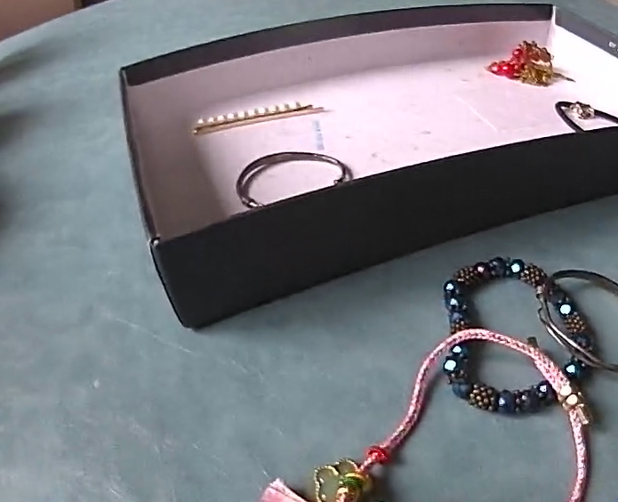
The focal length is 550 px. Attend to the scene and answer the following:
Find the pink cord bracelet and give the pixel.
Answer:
(483, 441)

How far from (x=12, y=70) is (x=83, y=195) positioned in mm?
300

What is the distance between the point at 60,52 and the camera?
0.46 meters

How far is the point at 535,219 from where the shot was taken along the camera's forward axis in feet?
0.72

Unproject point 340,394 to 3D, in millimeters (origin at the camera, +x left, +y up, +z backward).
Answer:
(-9, -43, -162)

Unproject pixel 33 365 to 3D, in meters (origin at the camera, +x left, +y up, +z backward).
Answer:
(0.105, -0.036, -0.184)

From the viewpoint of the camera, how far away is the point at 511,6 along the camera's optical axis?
1.107ft

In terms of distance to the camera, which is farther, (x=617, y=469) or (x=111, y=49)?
(x=111, y=49)

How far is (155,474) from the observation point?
0.15 meters

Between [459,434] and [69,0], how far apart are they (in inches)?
46.23

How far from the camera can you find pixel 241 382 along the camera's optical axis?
169 mm

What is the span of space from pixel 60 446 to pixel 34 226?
13.1 centimetres

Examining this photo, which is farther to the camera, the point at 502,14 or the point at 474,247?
the point at 502,14

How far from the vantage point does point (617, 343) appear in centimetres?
16.7

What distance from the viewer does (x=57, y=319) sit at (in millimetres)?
200

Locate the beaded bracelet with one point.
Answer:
(481, 395)

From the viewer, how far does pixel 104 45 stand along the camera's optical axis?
44.8 centimetres

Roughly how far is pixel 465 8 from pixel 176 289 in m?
0.27

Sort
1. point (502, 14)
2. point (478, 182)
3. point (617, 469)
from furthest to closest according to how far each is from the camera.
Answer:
point (502, 14) > point (478, 182) > point (617, 469)
